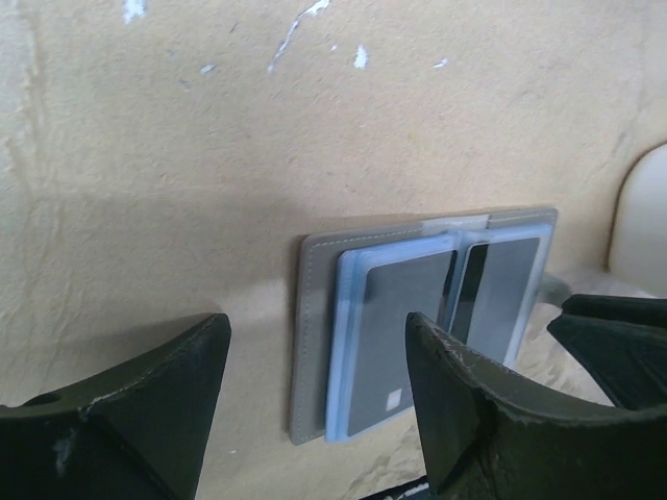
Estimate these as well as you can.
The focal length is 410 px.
Looking at this photo, what's the depth of the spot at [472, 83]? Answer: 169 mm.
Please give distance of the spot at [628, 322] from the spot at [472, 83]. Answer: 147 mm.
depth of the spot at [54, 220] Answer: 113 mm.
Which is further into the scene, the spot at [33, 151] or the spot at [379, 386]? Answer: The spot at [379, 386].
What distance is the spot at [628, 322] from the camera at? Answer: 207 mm.
what is distance of the spot at [420, 400] to the camera Answer: 121 mm.
What's the camera's distance to the spot at [374, 378]? Answer: 182 mm.
The spot at [420, 400] to the spot at [33, 151], how far? Answer: 127 mm.
